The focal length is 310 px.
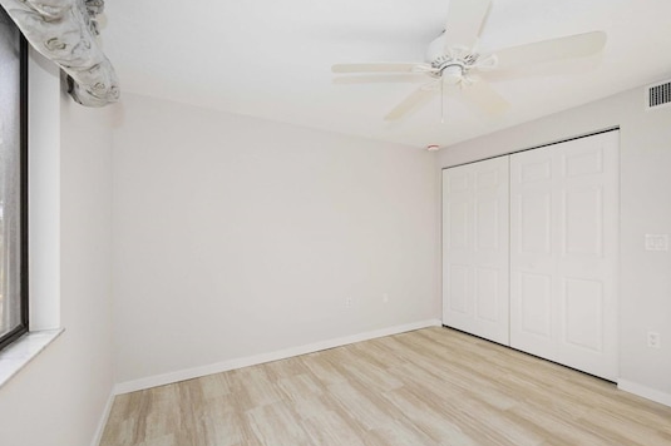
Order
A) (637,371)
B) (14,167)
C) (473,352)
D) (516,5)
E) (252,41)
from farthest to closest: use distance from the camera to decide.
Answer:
(473,352)
(637,371)
(252,41)
(516,5)
(14,167)

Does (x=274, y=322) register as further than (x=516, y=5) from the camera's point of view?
Yes

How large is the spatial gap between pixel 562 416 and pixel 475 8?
256 cm

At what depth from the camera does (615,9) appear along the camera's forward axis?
5.02 ft

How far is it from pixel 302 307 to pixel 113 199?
1.95 meters

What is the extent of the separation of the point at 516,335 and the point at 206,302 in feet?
10.4

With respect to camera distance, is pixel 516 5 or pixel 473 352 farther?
pixel 473 352

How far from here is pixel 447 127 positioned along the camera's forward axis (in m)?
3.33

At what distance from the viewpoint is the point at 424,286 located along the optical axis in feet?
13.6

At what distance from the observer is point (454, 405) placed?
223 cm

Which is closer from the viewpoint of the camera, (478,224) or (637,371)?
(637,371)

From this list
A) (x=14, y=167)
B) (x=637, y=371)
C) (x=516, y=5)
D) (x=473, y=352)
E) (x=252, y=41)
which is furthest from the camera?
(x=473, y=352)

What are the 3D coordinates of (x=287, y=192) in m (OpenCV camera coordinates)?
(-0.48, -0.32, 3.28)

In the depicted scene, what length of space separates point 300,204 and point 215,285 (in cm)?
115

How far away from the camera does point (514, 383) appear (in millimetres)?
2507

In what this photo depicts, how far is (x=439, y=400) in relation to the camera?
231cm

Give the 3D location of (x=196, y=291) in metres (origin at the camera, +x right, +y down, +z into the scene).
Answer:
(-1.23, 0.62, 2.84)

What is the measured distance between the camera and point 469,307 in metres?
3.78

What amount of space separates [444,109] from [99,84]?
2546 mm

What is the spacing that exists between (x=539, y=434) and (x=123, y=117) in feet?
12.5

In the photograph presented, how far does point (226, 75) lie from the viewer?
91.5 inches

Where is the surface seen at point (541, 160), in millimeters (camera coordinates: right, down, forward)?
(2086, -622, 3030)

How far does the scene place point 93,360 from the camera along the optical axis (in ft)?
6.42
